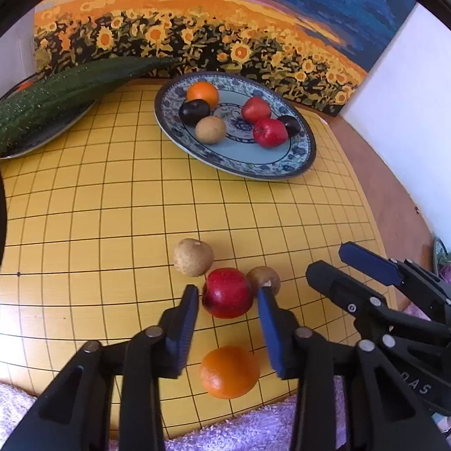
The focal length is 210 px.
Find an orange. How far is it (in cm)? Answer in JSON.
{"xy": [229, 372], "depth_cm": 9.6}
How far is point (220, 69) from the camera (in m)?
0.219
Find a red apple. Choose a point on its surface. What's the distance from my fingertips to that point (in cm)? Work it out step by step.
Where the fingertips would meet: at (225, 291), depth ≈ 13.1 cm
Red apple: at (228, 293), depth ≈ 11.2 cm
Forward = object depth - fingertip depth = 11.2 - 13.1 = -1.9 cm
Right of the fingertips ≈ 0.2 cm
Down from the fingertips ≈ -0.4 cm
Distance = √(forward² + right² + down²) = √((-1.9)² + 0.2² + (-0.4)²) = 2.0 cm
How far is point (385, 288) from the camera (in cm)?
19.6
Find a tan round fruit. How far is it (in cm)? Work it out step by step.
Location: (193, 257)
Edge pixels: (173, 252), (212, 263)
Span in the image = √((212 - 173)² + (263 - 252)²) = 41 px
Real span ≈ 2.4 cm
Depth = focal length × real span / span in the image = 210 × 2.4 / 41 = 12.3 cm
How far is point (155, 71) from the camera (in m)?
0.202
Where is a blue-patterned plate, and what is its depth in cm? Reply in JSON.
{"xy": [299, 163], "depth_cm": 19.4}
